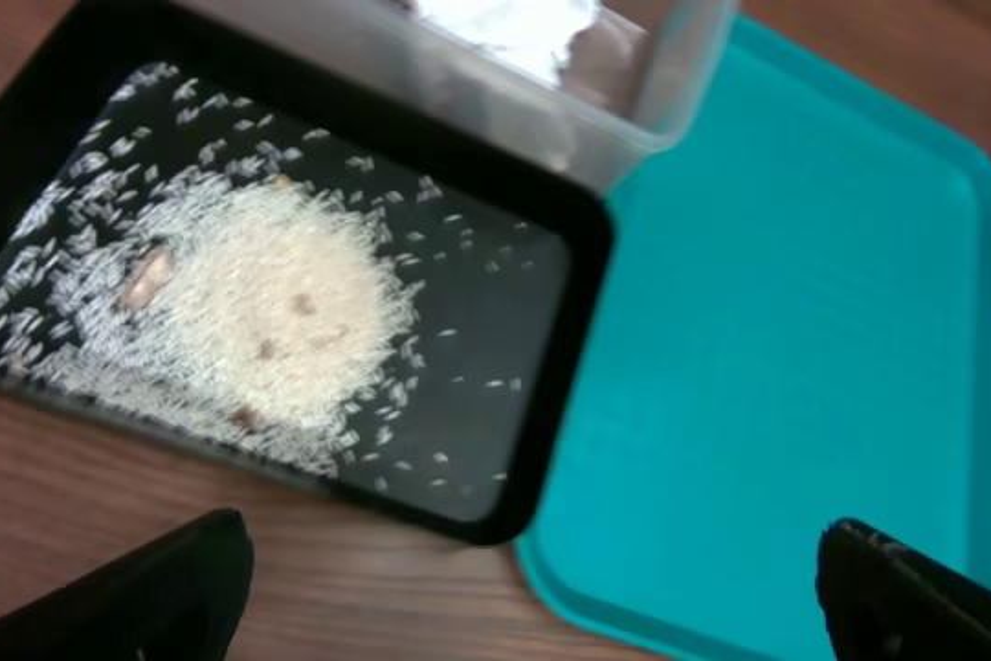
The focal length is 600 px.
To be in line with the black tray at (114, 37), the fingertips should slide 0.20 m left.
The lateral offset of the teal tray at (790, 403) from the gripper fingertips is 0.15 m right.
Looking down the gripper's axis, the fingertips are behind the black tray at (114, 37) by 0.25 m.
In image space, the end effector points at the black tray at (114, 37) after moving up.
The teal tray at (790, 403) is at a depth of 0.36 m.
